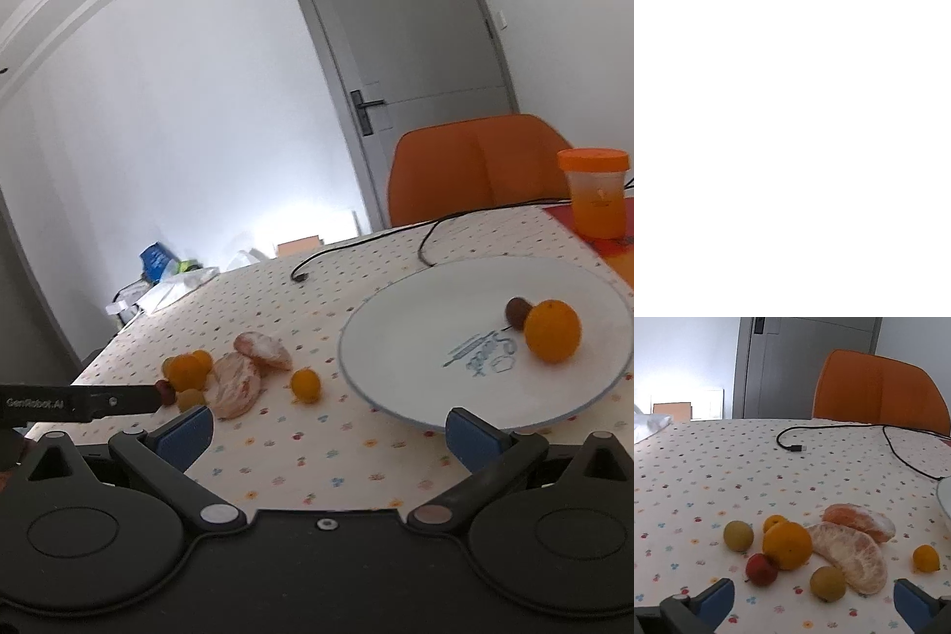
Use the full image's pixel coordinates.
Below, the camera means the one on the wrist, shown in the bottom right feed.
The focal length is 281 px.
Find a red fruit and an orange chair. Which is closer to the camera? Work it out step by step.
Red fruit: pixel (761, 569), depth ~ 19.8 cm
Orange chair: pixel (879, 392), depth ~ 79.0 cm
Compare the depths: 19.8 < 79.0
Closer: red fruit
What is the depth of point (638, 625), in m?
0.07
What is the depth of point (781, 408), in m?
1.68
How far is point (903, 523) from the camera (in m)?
0.31
